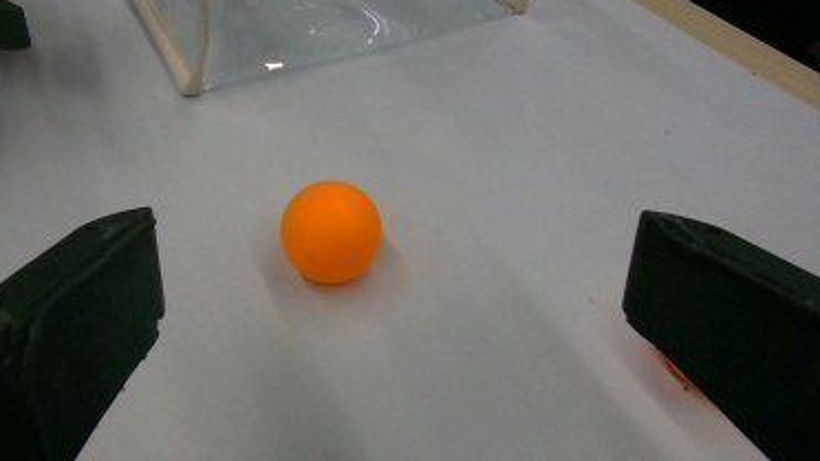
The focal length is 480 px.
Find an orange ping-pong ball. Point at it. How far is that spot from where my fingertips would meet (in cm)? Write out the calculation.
Where the fingertips would meet: pixel (389, 232), depth: about 11.2 cm
Orange ping-pong ball: pixel (331, 221), depth: about 17.4 cm
Ahead = object depth - fingertip depth = 17.4 - 11.2 = 6.2 cm
Right of the fingertips: about -1.6 cm
Down from the fingertips: about 0.1 cm
Total distance = sqrt(ahead^2 + right^2 + down^2) = sqrt(6.2^2 + (-1.6)^2 + 0.1^2) = 6.4 cm
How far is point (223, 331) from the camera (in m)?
0.179
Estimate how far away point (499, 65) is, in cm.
30.2
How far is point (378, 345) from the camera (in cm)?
18.1
